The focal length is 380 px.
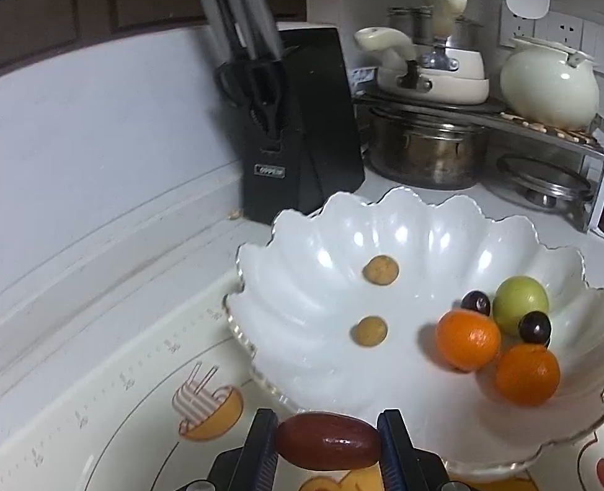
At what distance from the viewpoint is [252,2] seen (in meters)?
0.292

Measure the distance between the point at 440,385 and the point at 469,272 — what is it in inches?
5.45

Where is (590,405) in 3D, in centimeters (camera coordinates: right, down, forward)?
(16.0, 8.0, 15.2)

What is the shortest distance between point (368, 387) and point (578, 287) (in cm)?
19.3

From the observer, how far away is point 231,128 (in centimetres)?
47.1

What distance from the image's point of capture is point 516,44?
0.442 meters

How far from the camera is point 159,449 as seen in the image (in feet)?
0.695

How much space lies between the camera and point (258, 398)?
0.246m

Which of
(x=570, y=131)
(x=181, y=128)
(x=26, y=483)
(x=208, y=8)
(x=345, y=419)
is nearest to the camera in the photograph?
(x=345, y=419)

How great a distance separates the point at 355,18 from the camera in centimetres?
58.1

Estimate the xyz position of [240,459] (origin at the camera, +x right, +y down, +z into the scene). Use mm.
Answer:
(-16, 51, 81)

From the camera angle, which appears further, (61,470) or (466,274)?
(466,274)

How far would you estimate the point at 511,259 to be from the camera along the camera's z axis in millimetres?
317

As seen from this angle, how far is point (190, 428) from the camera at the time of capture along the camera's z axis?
226 millimetres

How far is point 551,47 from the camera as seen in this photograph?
0.395 m

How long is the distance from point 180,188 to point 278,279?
0.210 metres

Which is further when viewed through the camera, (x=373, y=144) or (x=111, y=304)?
(x=373, y=144)

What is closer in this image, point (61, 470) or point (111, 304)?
point (61, 470)

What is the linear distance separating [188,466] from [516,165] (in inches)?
22.67

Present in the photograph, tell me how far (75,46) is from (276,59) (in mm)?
227

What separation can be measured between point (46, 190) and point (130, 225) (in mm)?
108

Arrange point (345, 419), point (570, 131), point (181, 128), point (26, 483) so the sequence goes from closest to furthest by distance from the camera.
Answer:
point (345, 419) → point (26, 483) → point (181, 128) → point (570, 131)

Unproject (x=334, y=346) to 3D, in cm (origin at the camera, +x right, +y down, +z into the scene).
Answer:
(2.4, 7.5, 27.4)
